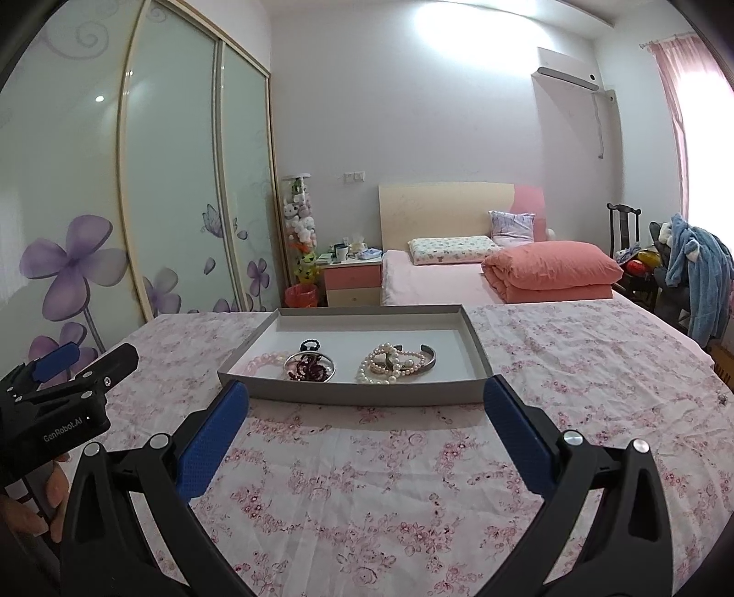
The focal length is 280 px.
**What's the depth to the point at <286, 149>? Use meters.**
about 2.168 m

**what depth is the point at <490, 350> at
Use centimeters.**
about 37.8 cm

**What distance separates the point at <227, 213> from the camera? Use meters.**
about 1.521 m

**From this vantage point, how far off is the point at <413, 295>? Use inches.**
about 56.3 in

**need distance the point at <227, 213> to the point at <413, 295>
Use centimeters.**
about 120.0 cm

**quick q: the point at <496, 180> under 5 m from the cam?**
yep

